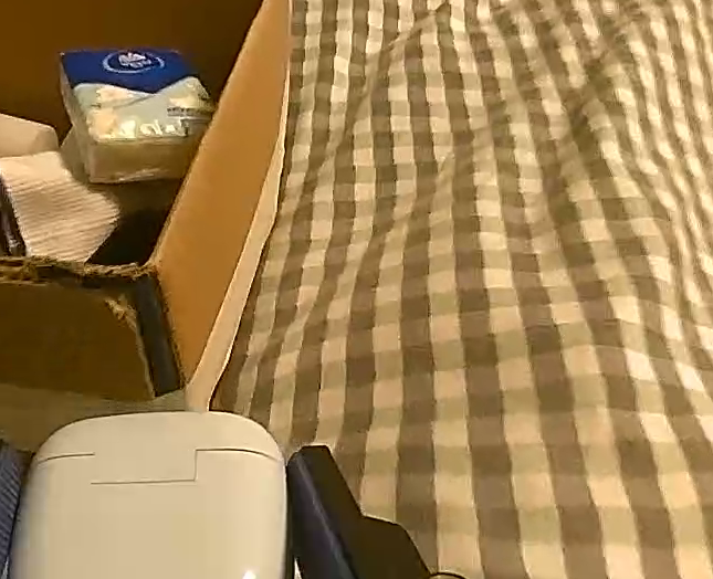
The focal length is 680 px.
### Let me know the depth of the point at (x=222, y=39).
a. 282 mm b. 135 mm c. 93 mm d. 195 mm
a.

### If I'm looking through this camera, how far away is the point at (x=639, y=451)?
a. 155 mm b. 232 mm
a.

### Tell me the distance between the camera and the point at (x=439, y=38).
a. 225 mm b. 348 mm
b.

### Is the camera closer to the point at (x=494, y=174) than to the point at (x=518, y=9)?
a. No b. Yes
b.

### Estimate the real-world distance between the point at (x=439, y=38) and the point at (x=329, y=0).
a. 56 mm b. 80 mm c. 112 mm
b.

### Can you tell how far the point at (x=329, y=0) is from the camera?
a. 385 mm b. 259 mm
a.

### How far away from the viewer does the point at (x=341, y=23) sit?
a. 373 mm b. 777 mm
a.

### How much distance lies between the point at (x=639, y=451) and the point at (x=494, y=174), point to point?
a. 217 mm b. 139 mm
b.

